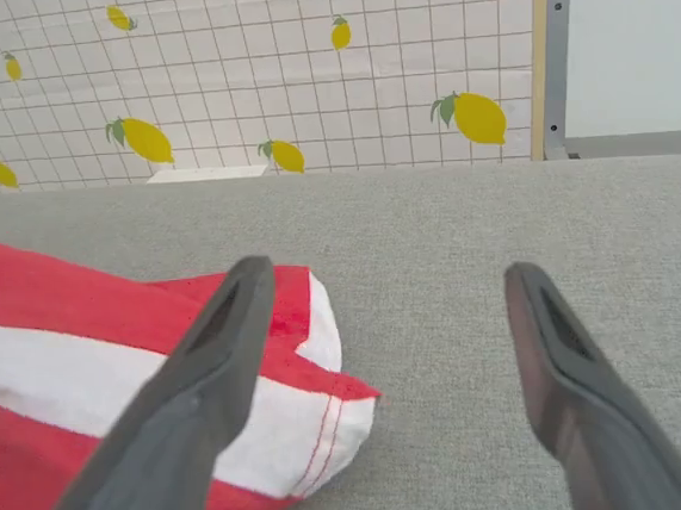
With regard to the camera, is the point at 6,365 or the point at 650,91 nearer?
the point at 6,365

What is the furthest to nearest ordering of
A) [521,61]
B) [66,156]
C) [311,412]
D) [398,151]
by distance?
[66,156] > [398,151] > [521,61] > [311,412]

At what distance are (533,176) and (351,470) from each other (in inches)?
10.48

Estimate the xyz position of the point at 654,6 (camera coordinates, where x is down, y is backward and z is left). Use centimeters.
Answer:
(-41.2, -92.7, -52.0)

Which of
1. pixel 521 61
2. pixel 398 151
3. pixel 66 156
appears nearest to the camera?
pixel 521 61

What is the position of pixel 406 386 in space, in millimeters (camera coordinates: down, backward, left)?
(58, -266, -30)

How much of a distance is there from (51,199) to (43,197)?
0.01 metres

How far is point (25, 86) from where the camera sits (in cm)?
105.5

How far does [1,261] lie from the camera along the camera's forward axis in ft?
0.85

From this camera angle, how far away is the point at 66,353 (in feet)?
0.74

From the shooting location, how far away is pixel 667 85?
0.99 m

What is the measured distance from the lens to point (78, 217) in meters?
0.47

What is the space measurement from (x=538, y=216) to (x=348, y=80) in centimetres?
63.3

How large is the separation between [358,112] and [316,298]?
2.369 ft

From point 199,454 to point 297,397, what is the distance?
0.14 m

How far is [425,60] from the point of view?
88.9 centimetres

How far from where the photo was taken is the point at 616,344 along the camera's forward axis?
10.38 inches

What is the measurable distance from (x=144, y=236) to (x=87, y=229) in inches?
2.30

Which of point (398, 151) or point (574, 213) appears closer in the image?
point (574, 213)

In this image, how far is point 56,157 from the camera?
1.13 m

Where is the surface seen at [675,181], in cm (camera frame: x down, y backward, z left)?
(-4.9, -38.1, -22.4)

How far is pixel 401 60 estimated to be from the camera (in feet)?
2.94

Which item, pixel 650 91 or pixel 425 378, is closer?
pixel 425 378
